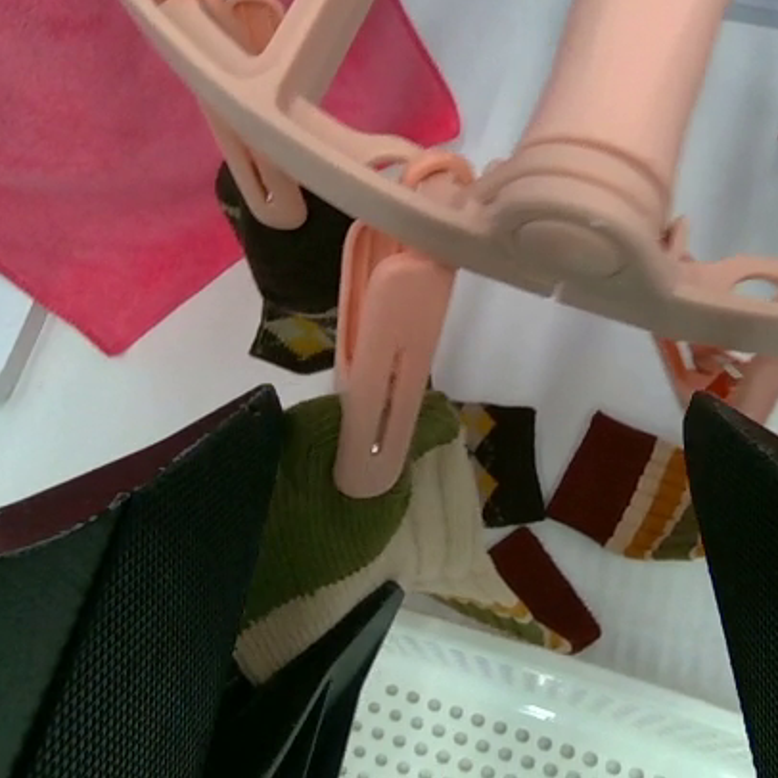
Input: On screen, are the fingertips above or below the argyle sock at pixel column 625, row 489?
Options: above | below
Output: above
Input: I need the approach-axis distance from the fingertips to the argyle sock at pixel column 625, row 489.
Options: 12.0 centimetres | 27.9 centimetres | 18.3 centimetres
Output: 12.0 centimetres
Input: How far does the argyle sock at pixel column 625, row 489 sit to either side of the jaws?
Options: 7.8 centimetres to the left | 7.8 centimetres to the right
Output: 7.8 centimetres to the right
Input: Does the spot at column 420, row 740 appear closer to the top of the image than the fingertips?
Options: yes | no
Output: no
